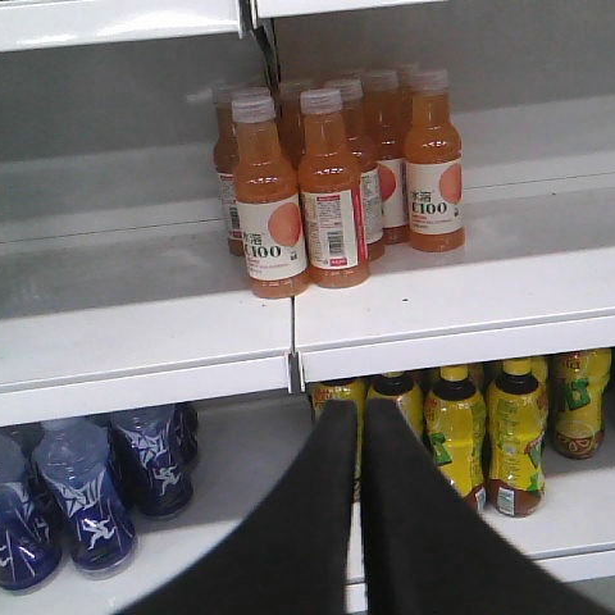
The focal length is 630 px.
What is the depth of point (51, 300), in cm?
70.0
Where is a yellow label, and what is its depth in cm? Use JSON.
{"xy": [456, 423], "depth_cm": 68.9}
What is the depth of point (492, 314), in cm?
58.8
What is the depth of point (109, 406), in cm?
55.5
